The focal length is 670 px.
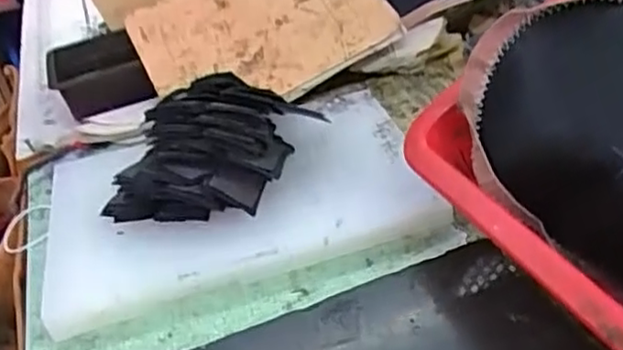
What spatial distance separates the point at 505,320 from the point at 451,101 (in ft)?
0.496

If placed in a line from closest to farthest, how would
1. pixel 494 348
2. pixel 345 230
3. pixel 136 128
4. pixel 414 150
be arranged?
1. pixel 494 348
2. pixel 414 150
3. pixel 345 230
4. pixel 136 128

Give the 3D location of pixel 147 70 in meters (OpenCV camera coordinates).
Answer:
(-0.186, -0.120, 0.784)

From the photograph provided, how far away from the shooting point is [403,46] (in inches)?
28.02

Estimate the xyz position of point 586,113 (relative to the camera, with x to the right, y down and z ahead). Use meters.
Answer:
(0.156, -0.035, 0.367)

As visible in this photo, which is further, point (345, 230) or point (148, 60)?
point (148, 60)

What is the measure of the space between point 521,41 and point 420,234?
0.171 meters

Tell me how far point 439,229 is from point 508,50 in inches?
6.16

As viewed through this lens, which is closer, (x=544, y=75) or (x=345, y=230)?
(x=544, y=75)

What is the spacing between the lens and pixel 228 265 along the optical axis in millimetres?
494

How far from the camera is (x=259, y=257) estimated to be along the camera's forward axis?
495mm

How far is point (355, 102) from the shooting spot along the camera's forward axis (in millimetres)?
658

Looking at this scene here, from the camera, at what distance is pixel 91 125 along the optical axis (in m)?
0.733

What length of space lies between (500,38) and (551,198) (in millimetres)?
106

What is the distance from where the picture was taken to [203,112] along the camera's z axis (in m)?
0.539

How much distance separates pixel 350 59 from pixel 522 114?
34.4 centimetres

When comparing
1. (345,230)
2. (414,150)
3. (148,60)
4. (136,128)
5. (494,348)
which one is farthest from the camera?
(148,60)

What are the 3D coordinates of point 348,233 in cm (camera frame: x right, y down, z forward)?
(2.9, 4.5, 51.6)

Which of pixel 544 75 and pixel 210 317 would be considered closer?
pixel 544 75

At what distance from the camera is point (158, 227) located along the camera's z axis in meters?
0.530

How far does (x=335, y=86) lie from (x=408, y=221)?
0.256m

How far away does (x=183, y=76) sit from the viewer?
778 millimetres

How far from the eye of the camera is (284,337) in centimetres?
41.8
